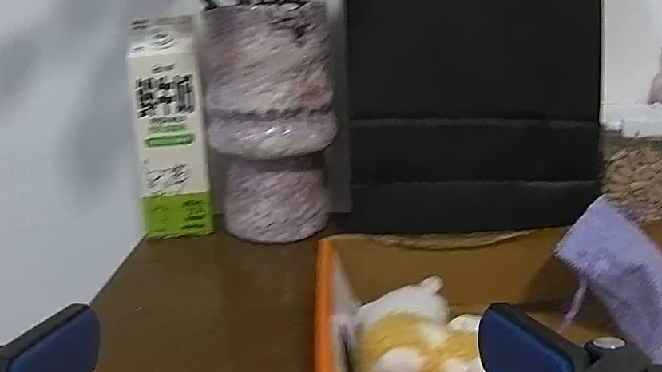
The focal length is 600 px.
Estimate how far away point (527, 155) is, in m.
0.560
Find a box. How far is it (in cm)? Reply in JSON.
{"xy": [159, 61], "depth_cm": 59.4}
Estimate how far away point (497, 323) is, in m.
0.129
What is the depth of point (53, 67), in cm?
71.5
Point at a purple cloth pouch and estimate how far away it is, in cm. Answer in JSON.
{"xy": [616, 263], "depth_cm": 36.7}
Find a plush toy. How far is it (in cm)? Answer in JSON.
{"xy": [416, 360], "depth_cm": 31.3}
